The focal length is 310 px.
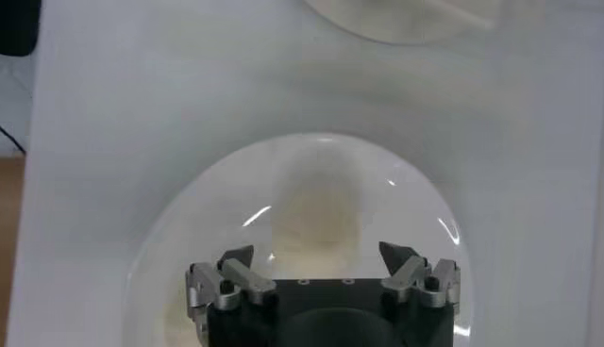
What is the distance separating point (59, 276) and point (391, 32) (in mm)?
364

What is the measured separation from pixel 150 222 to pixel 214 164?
74 millimetres

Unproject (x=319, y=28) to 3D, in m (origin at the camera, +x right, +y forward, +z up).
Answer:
(0.014, 0.294, 0.143)

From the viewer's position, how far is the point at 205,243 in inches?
10.17

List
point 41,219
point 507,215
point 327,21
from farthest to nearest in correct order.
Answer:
1. point 507,215
2. point 327,21
3. point 41,219

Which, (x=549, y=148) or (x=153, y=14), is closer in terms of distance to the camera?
(x=153, y=14)

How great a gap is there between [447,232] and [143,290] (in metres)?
0.27

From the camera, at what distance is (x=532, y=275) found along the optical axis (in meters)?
0.36

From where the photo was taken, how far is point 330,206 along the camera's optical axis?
287 millimetres

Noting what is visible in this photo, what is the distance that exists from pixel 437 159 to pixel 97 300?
33.9cm

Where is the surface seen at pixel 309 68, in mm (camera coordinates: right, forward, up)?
(4, 292, 104)

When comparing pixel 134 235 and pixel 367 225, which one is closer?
pixel 134 235

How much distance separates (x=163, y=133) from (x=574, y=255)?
0.48 m

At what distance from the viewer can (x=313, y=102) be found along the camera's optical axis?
0.962 ft

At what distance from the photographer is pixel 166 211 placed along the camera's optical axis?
240mm

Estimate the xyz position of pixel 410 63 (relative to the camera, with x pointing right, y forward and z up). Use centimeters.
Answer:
(10.9, 31.9, 11.9)

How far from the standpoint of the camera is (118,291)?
25.3 centimetres

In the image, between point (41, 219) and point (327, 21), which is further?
point (327, 21)

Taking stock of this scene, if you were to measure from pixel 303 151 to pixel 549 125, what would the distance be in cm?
31.4

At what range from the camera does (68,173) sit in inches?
9.60

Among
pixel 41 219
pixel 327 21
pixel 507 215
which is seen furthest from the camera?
pixel 507 215

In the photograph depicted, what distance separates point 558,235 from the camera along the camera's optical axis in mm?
373

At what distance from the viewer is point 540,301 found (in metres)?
0.36
